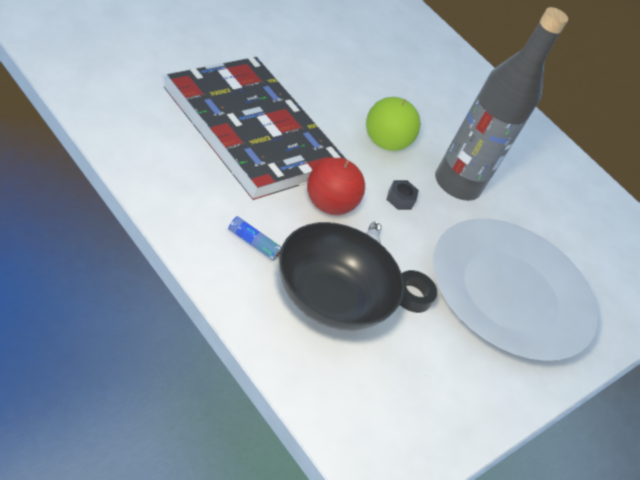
<question>I'm wondering how far the spot at pixel column 510, row 284 is from the bowl at column 340, row 276.</question>
<answer>0.25 m</answer>
<question>Work out how far the spot at pixel column 524, row 278 is from the camera's viewpoint.</question>
<answer>1.26 m</answer>
<question>Looking at this photo, what's the depth of the plate at column 515, row 289?</question>
<answer>1.24 m</answer>
<question>Tell me which of the bottle at column 498, row 114 and the spot at pixel column 638, row 236 is more distant from the lens.</question>
<answer>The spot at pixel column 638, row 236</answer>
<question>quick q: the bowl at column 340, row 276 under 0.54 m from the cam?</question>
<answer>No</answer>
<question>The spot at pixel column 510, row 284 — depth?</question>
<answer>1.24 m</answer>
<question>How far off is the bottle at column 498, row 114 from the plate at column 515, row 289?</question>
<answer>0.24 m</answer>
